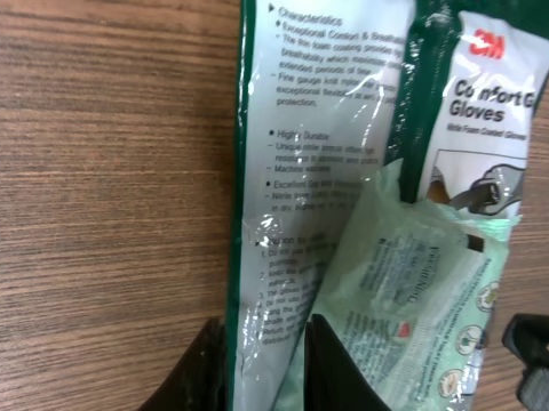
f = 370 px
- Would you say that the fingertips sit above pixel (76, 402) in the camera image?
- Yes.
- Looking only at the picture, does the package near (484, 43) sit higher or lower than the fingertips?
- Higher.
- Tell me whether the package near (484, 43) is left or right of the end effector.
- Right.
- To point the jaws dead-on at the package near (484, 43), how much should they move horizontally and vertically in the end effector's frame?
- Right by 7.5 centimeters, then up by 6.7 centimeters.
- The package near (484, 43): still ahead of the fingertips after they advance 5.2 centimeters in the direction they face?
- Yes.
